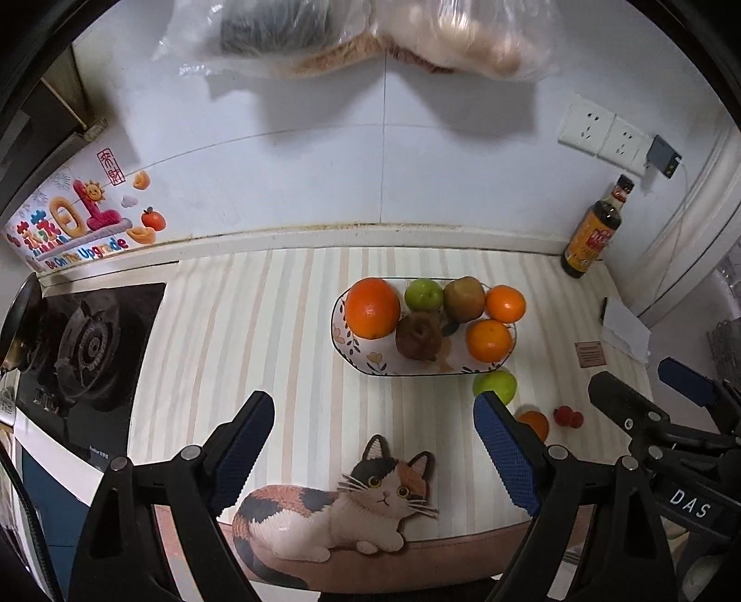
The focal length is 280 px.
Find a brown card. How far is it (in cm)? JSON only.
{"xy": [590, 354], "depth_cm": 40.2}
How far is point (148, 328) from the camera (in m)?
0.418
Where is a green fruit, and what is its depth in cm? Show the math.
Location: (423, 295)
Edge pixels: (405, 293), (443, 296)
Size in the image = √((443 − 405)² + (296 − 293)²) = 38 px
Real size ≈ 5.4 cm
Depth = focal length × real size ÷ size in the image = 280 × 5.4 ÷ 38 = 39.8 cm
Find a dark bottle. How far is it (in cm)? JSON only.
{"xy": [600, 222], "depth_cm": 36.4}
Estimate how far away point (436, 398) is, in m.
0.374
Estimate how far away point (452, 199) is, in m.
0.429
